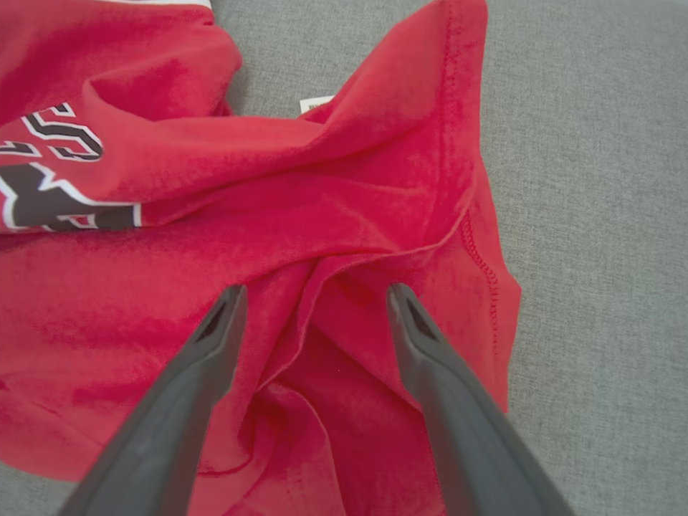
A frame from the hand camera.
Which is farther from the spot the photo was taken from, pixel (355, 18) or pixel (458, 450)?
Pixel (355, 18)
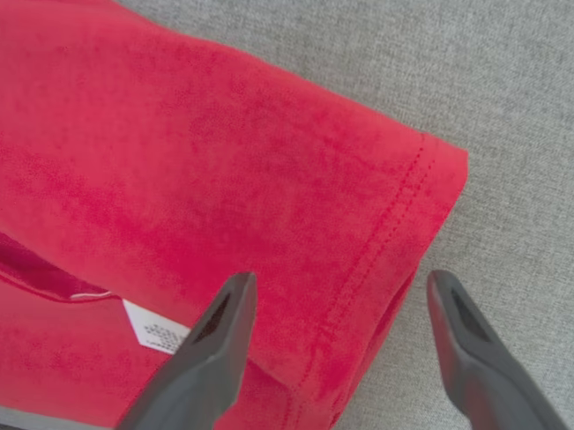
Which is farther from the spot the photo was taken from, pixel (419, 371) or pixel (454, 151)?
Pixel (419, 371)
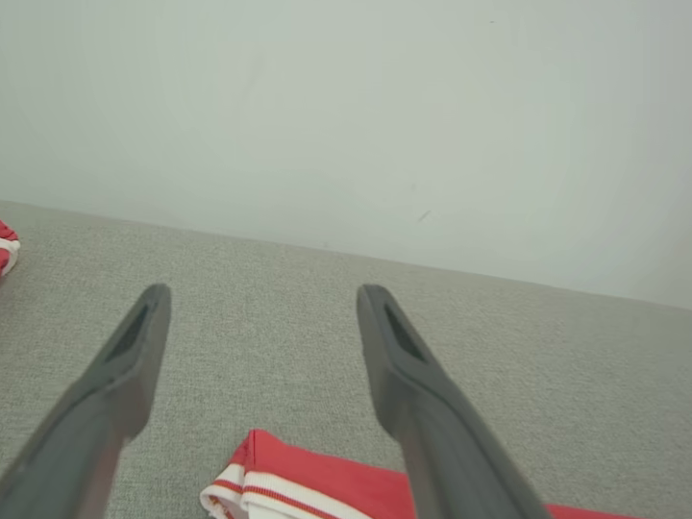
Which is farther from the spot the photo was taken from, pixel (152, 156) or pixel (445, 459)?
Pixel (152, 156)
